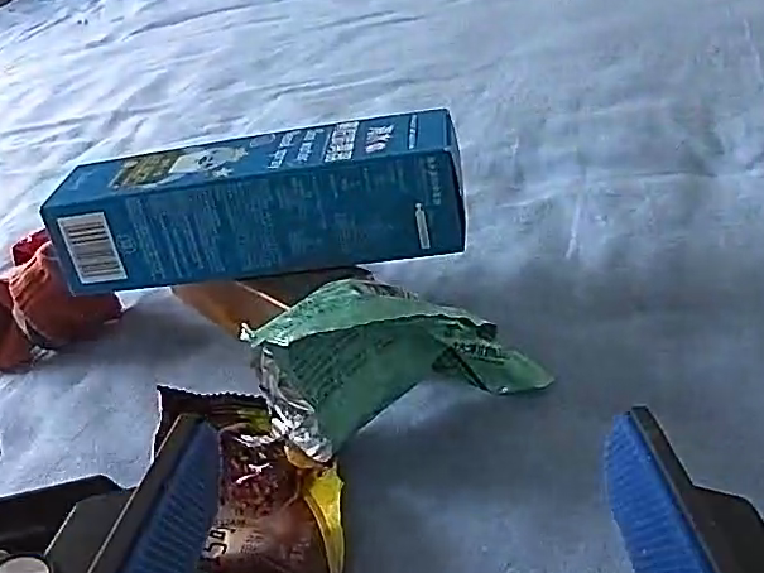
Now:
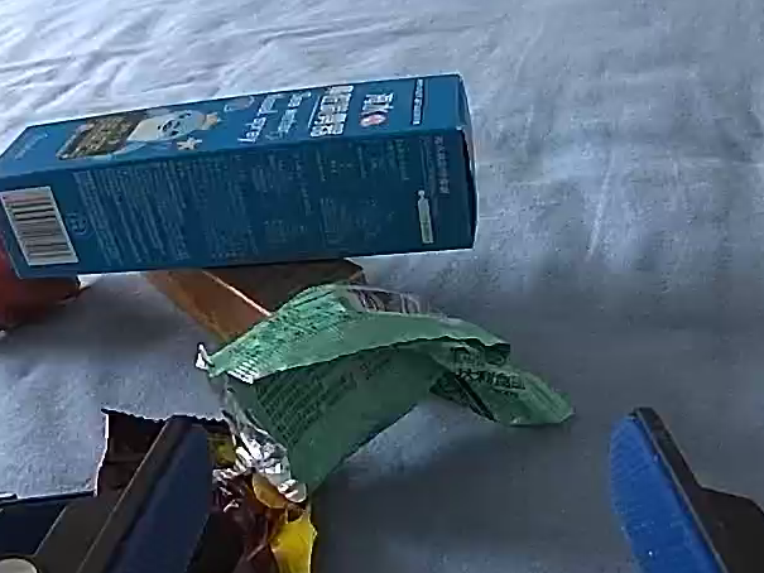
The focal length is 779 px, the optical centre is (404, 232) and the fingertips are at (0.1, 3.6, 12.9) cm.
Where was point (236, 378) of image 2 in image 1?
[274, 344]
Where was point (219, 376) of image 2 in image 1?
[258, 347]
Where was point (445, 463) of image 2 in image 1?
[446, 426]
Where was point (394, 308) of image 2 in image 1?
[398, 295]
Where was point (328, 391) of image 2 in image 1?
[347, 363]
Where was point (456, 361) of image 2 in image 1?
[451, 337]
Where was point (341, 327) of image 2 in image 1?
[355, 305]
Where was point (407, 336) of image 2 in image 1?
[409, 312]
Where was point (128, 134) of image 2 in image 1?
[169, 167]
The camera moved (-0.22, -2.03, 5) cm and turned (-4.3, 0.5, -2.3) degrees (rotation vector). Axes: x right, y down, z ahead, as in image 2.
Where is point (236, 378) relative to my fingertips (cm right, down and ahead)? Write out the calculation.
Same point in image 1: (274, 344)
Lens distortion: small
Without the rotation = (274, 344) rotated by (4.3, -0.5, 2.3) degrees = (265, 280)
Shift in y = 280 − 378 = -98 px
Pixels from centre = 280 − 232 = 48 px
Depth = (focal length × move down − pixels from centre × move ahead) ÷ shift = (779 × (-2.03) − 48 × 5) ÷ (-98) = (-1581.37 − 240) ÷ (-98) = -1821.37 ÷ (-98) = 18.6 cm
Right of the camera = (x − centre x) × depth ÷ focal length = (236 − 404) × 18.6 ÷ 779 = -4.0 cm
Down from the camera = (y − centre y) × depth ÷ focal length = (378 − 232) × 18.6 ÷ 779 = 3.5 cm
From the fingertips = (right, down, depth) − fingertips = (-4.0, 3.5, 18.6) − (0.1, 3.6, 12.9) = (-4.1, -0.1, 5.7) cm
Between the fingers? no
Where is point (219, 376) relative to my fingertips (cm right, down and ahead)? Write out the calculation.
Same point in image 1: (258, 347)
Lens distortion: small
Without the rotation = (258, 347) rotated by (4.3, -0.5, 2.3) degrees = (249, 282)
Shift in y = 282 − 376 = -94 px
Pixels from centre = 282 − 232 = 50 px
Depth = (focal length × move down − pixels from centre × move ahead) ÷ shift = (779 × (-2.03) − 50 × 5) ÷ (-94) = (-1581.37 − 250) ÷ (-94) = -1831.37 ÷ (-94) = 19.5 cm
Right of the camera ≈ -4.8 cm
Down from the camera ≈ 3.7 cm
From the fingertips = (right, down, depth) − fingertips = (-4.8, 3.7, 19.5) − (0.1, 3.6, 12.9) = (-4.9, 0.1, 6.6) cm
Between the fingers? no
